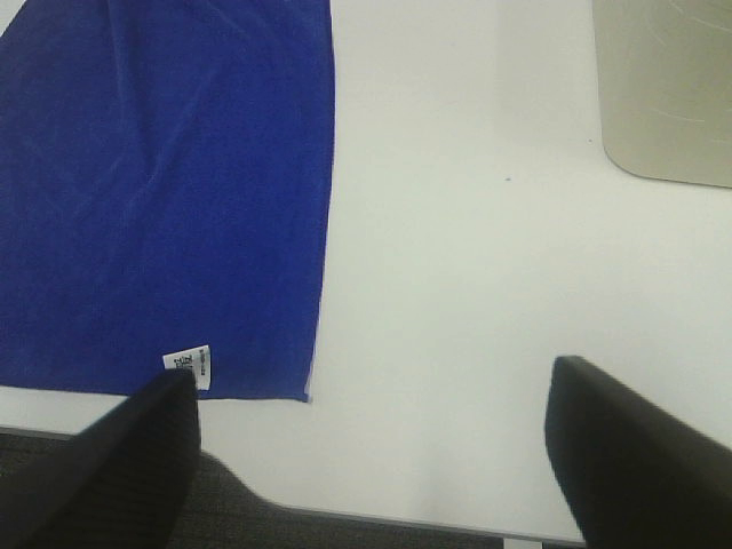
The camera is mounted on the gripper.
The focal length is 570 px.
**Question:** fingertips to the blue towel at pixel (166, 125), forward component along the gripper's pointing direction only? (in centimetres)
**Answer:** 36.8 cm

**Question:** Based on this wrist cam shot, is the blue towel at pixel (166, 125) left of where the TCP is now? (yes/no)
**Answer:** yes

